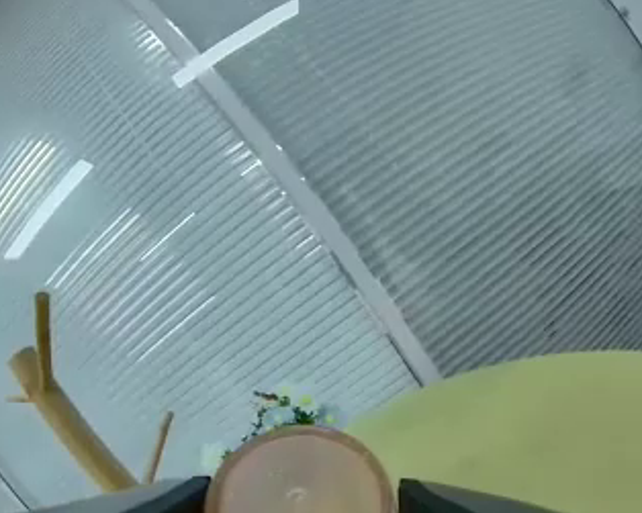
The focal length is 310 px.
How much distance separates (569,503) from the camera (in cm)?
15.3

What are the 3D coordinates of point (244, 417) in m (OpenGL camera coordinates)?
(-0.151, -0.308, -0.529)

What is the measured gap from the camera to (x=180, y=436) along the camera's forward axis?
51.9 cm

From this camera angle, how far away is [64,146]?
0.54 m

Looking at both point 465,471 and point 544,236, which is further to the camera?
point 544,236

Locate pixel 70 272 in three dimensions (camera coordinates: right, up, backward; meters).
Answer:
(-0.506, -0.008, -0.529)

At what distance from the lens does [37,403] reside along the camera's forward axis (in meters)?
0.14

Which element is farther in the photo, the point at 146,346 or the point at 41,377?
the point at 146,346

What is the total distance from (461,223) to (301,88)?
377 millimetres

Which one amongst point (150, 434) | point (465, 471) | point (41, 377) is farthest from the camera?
point (150, 434)

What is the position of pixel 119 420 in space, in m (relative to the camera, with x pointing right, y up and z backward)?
(-0.429, -0.323, -0.513)

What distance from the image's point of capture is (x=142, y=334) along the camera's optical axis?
531mm

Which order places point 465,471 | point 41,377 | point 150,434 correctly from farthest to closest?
point 150,434
point 465,471
point 41,377

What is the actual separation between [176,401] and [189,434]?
2.95 inches

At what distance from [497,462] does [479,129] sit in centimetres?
56.6

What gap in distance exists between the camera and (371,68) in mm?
561

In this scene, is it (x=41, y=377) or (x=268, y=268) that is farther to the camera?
(x=268, y=268)

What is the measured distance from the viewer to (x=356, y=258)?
20.31 inches

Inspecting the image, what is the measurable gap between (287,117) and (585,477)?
0.64 m

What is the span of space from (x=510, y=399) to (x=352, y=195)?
0.40 metres

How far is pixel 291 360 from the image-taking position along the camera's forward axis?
543 mm

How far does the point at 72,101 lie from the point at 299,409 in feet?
2.49

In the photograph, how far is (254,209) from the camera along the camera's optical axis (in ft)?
1.82
